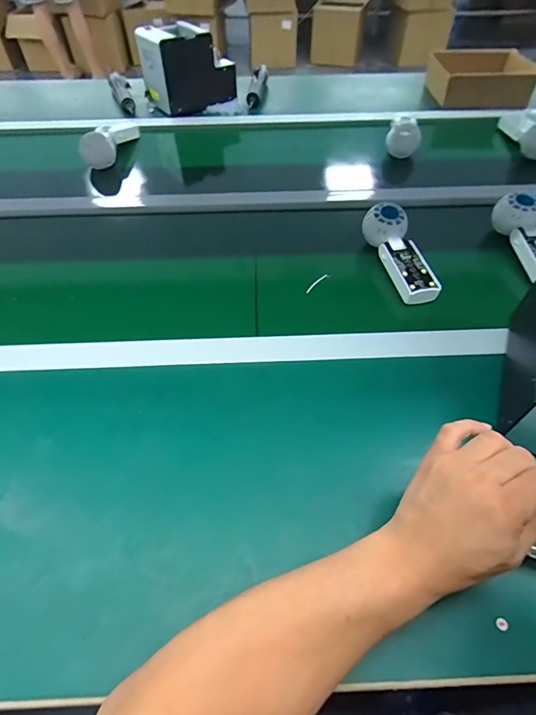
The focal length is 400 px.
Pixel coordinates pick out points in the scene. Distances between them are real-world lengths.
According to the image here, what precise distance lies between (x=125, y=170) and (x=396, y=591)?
2.806 feet

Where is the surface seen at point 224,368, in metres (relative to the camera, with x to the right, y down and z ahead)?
(-0.049, 0.013, 0.455)

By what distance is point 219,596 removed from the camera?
331mm

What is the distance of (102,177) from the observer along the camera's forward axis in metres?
0.78

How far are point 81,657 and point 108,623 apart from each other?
2.6 centimetres

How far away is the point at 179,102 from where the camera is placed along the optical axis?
2.902ft

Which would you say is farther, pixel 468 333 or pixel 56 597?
pixel 468 333

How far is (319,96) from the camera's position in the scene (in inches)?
43.96

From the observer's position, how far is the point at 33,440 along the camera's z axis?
0.41m

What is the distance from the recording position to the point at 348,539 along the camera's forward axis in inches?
14.16

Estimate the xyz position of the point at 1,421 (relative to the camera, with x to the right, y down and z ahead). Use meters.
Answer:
(-0.277, 0.067, 0.417)

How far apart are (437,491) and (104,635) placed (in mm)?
278

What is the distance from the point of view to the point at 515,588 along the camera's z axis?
0.34m

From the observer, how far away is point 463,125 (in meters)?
0.89

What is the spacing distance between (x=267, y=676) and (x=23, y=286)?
826 mm

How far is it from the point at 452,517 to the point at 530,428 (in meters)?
0.17

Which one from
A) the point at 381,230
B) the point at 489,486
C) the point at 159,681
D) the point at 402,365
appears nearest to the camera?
the point at 159,681

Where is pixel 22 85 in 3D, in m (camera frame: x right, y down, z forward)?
(-0.623, -0.691, 1.015)

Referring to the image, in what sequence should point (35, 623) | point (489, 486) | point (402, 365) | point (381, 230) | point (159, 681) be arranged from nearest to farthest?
1. point (159, 681)
2. point (489, 486)
3. point (35, 623)
4. point (402, 365)
5. point (381, 230)

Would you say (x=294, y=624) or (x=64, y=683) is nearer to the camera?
(x=294, y=624)

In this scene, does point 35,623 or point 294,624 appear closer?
point 294,624

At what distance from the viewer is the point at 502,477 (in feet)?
0.90

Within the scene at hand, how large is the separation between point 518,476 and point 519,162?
0.81m
